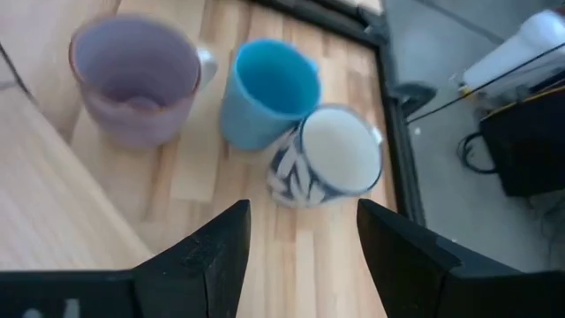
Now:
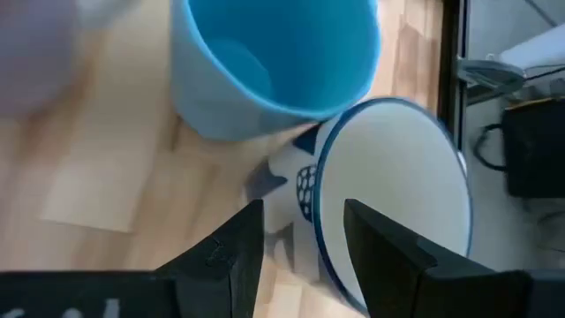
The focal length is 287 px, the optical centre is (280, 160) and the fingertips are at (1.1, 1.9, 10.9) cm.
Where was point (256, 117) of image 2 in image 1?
[271, 123]
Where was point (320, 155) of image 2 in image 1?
[300, 139]
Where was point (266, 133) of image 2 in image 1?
[276, 135]
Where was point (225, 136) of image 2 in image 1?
[254, 146]
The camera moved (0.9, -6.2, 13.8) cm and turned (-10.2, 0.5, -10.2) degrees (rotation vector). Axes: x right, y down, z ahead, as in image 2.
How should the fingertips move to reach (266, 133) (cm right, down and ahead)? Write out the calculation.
In image 1: (276, 135)
Lens distortion: small
With the camera's turn undone = (276, 135) rotated by (10.2, -0.5, 10.2) degrees = (283, 82)
Shift in y = 82 - 133 = -51 px
Pixels from centre = 82 - 160 = -78 px
Depth = (focal length * move down - pixels from centre * move ahead) / shift = (287 * (-6.2) - (-78) * 13.8) / (-51) = (-1779.4 - (-1076.4)) / (-51) = -703 / (-51) = 13.8 cm
Right of the camera = (x - centre x) * depth / focal length = (266 - 280) * 13.8 / 287 = -0.7 cm
Down from the camera = (y - centre y) * depth / focal length = (133 - 160) * 13.8 / 287 = -1.3 cm
From the fingertips = (right, down, depth) - fingertips = (-0.7, -1.3, 13.8) - (1.1, 1.9, 10.9) = (-1.8, -3.2, 2.9) cm
Between the fingers? no
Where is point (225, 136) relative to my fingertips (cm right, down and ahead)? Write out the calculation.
In image 1: (254, 146)
Lens distortion: small
With the camera's turn undone = (254, 146) rotated by (10.2, -0.5, 10.2) degrees = (258, 89)
Shift in y = 89 - 136 = -47 px
Pixels from centre = 89 - 160 = -71 px
Depth = (focal length * move down - pixels from centre * move ahead) / shift = (287 * (-6.2) - (-71) * 13.8) / (-47) = (-1779.4 - (-979.8)) / (-47) = -799.6 / (-47) = 17.0 cm
Right of the camera = (x - centre x) * depth / focal length = (225 - 280) * 17.0 / 287 = -3.3 cm
Down from the camera = (y - centre y) * depth / focal length = (136 - 160) * 17.0 / 287 = -1.4 cm
From the fingertips = (right, down, depth) - fingertips = (-3.3, -1.4, 17.0) - (1.1, 1.9, 10.9) = (-4.4, -3.3, 6.1) cm
Between the fingers? no
